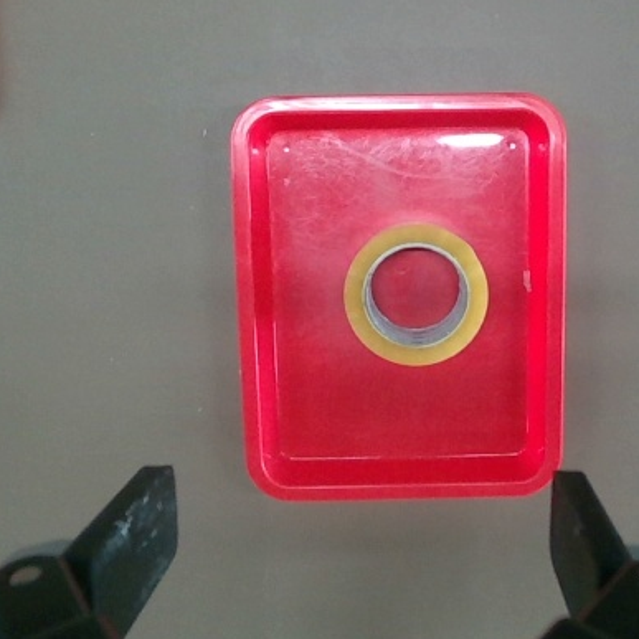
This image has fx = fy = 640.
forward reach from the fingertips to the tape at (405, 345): 34 cm.
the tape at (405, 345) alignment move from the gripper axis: 1 cm right / 5 cm down.
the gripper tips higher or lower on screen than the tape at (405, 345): Lower.
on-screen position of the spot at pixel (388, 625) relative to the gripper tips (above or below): Below.
